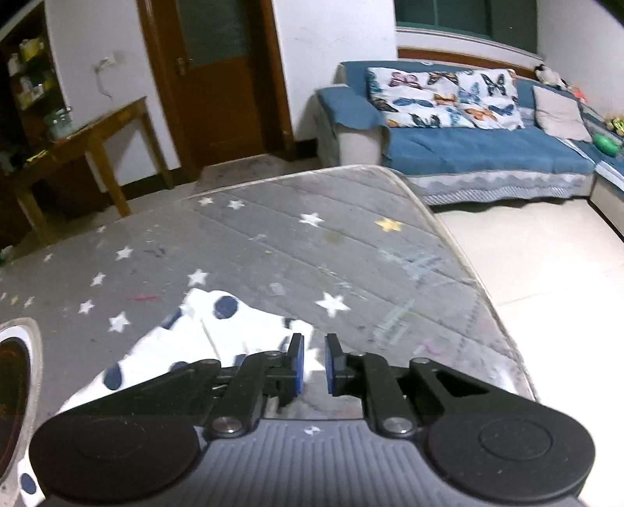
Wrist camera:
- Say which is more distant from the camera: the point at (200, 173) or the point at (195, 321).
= point at (200, 173)
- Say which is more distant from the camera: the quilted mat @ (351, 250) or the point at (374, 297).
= quilted mat @ (351, 250)
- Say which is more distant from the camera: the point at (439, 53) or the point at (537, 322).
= point at (439, 53)
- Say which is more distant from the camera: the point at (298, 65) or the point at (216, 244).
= point at (298, 65)
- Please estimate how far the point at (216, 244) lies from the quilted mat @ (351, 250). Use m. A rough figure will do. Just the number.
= 0.14
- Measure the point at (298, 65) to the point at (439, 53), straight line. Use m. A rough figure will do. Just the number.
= 1.19
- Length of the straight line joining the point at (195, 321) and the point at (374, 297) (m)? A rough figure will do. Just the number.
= 0.14
